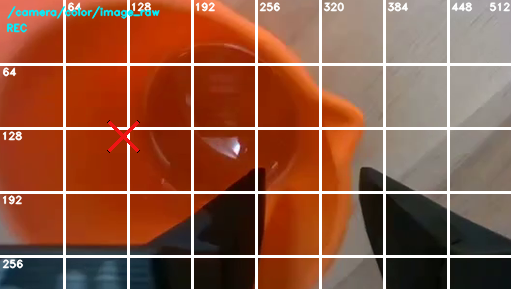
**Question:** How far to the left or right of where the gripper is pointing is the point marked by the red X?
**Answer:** Left: 6.8 centimeters

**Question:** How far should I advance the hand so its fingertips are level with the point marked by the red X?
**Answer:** Roughly 0.5 centimeters

